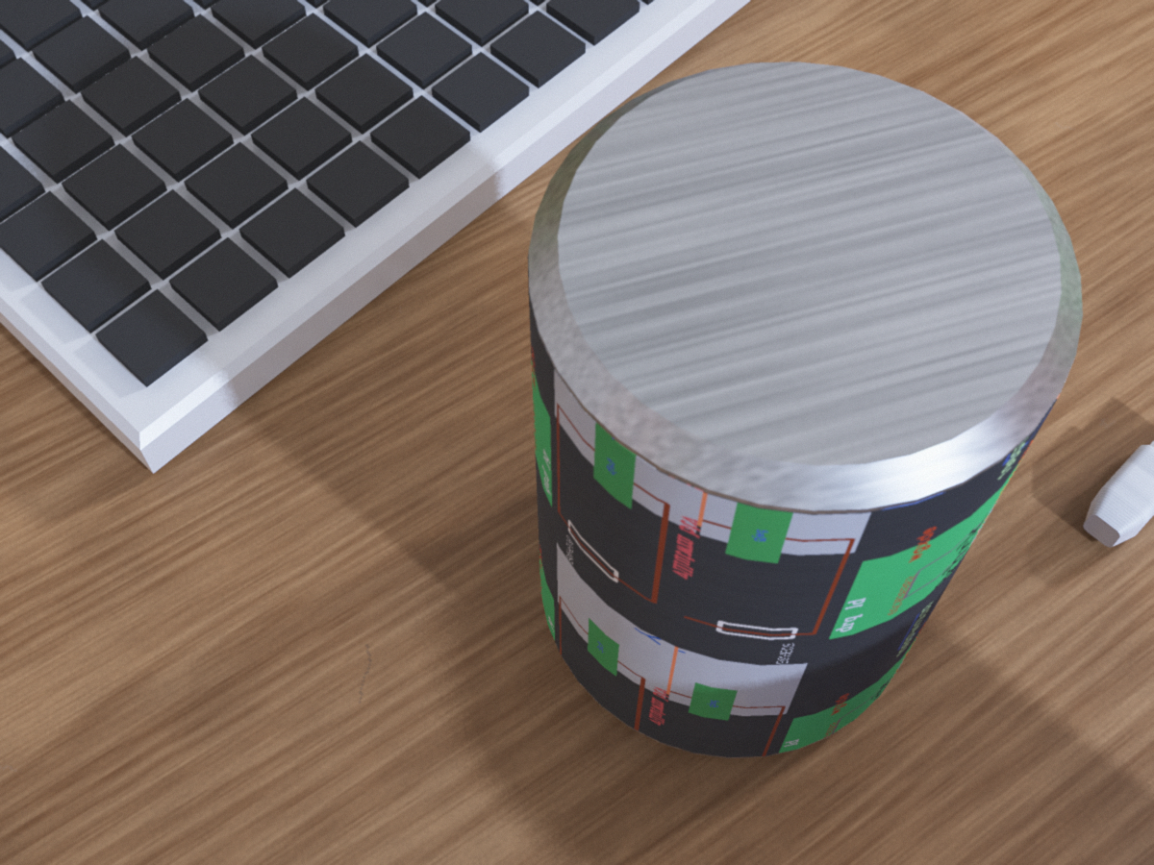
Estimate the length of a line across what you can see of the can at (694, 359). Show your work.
Real size ~ 7.3 cm
Edges: (528, 262), (980, 528)
Size in pixels = sqrt((980 - 528)**2 + (528 - 262)**2) = 524 px
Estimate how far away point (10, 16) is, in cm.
33.3
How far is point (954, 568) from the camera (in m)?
0.212
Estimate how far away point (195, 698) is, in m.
0.267
